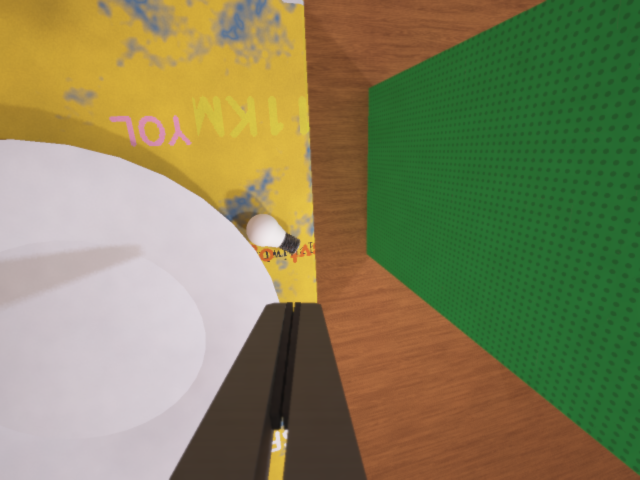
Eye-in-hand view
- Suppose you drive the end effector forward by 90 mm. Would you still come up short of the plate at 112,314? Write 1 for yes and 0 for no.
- 0
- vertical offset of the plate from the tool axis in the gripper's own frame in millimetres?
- down by 55 mm
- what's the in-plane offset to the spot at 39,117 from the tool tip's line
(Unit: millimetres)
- left by 136 mm and up by 59 mm
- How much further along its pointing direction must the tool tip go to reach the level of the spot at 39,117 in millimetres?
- 79 mm
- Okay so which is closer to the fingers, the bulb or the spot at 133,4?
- the bulb
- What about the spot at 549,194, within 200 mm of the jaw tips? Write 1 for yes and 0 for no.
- 0
